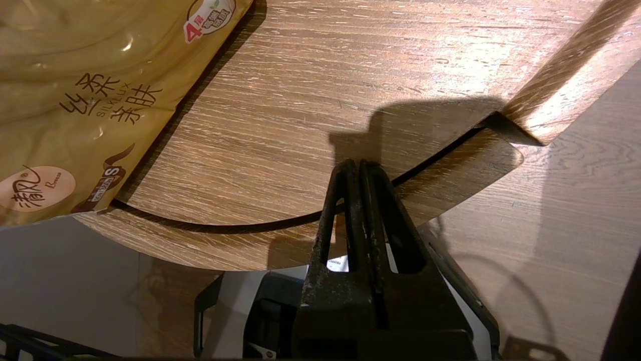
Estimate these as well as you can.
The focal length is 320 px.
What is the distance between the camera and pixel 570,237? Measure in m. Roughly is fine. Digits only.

0.55

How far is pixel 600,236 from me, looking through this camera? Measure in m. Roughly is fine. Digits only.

0.54

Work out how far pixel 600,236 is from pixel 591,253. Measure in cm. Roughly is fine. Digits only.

4

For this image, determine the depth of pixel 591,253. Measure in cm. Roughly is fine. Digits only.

56

